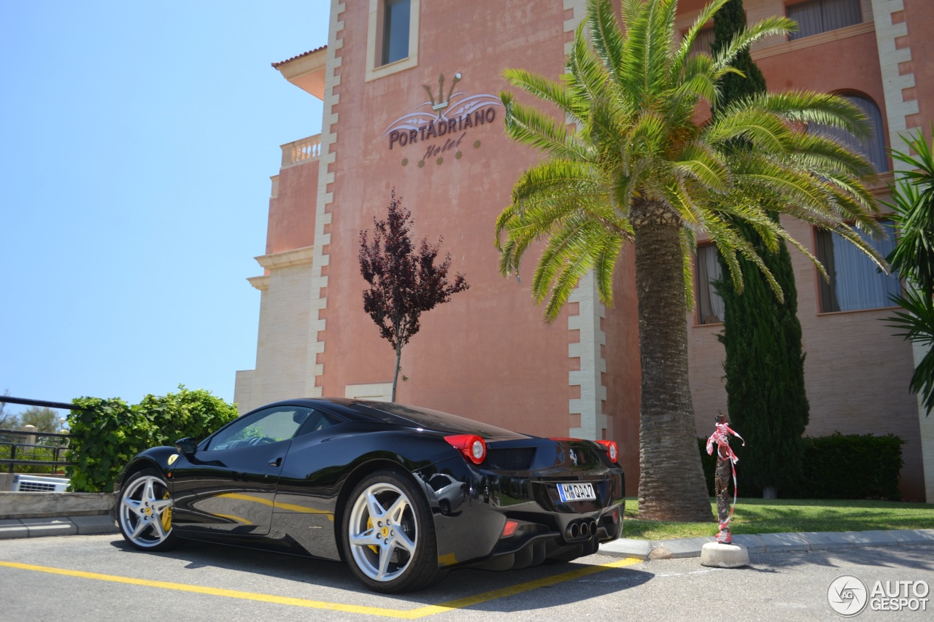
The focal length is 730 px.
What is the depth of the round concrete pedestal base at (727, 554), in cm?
522.3
